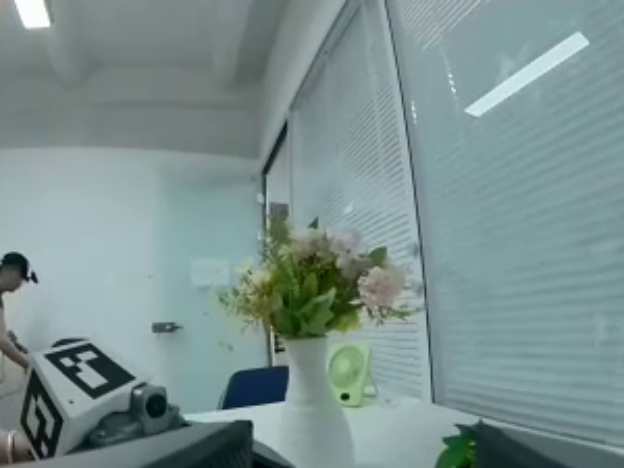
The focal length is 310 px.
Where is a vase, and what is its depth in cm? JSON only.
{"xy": [317, 437], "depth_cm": 34.8}
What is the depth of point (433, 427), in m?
0.547
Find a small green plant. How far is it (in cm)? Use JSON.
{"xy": [456, 458], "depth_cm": 29.7}
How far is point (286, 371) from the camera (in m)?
1.321
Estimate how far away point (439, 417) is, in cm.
60.0
